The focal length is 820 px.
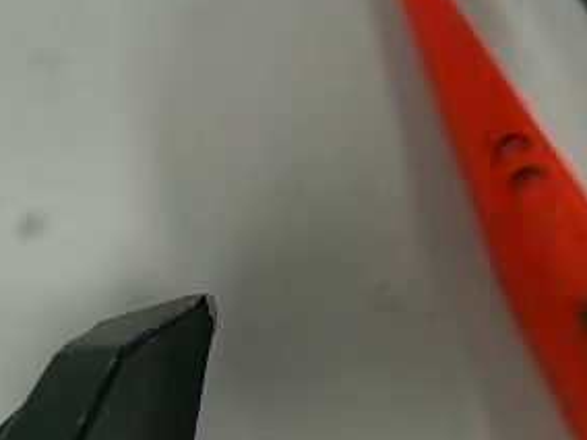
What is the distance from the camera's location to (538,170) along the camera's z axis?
0.376ft

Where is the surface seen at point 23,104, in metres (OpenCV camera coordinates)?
(-0.035, -0.015, 0.115)

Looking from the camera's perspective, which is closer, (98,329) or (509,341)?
(98,329)

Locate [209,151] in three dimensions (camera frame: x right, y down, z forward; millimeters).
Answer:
(-11, -9, 115)

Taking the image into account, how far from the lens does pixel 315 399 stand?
0.357ft

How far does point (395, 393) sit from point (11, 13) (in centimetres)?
7.2

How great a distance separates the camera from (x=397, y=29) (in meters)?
0.12

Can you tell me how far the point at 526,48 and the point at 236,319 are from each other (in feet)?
0.19

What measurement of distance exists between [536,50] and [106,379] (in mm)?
81

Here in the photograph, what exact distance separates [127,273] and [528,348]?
0.182 ft

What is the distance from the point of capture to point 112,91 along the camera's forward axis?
0.12m

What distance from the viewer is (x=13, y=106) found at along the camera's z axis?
0.376 ft

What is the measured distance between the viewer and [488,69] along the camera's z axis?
0.389 feet

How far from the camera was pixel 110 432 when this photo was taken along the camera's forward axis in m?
0.07

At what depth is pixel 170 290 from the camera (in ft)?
0.36

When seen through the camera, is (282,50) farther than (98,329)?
Yes

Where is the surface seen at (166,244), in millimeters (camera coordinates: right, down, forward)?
(-16, 3, 112)

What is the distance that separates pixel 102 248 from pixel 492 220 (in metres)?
0.05

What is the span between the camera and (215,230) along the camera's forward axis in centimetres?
11.3

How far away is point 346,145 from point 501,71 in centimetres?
2.6

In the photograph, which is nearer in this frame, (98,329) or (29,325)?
(98,329)
